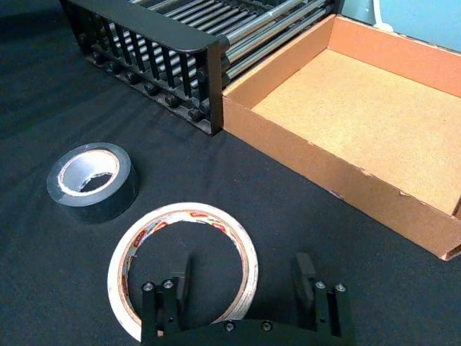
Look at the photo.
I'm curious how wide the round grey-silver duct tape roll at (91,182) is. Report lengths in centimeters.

Looks like 5.6 centimeters.

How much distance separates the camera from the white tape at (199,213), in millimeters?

Close to 205 millimeters.

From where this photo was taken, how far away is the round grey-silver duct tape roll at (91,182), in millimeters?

Roughly 229 millimeters.

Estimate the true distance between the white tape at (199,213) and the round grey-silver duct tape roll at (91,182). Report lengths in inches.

approx 3.8 inches

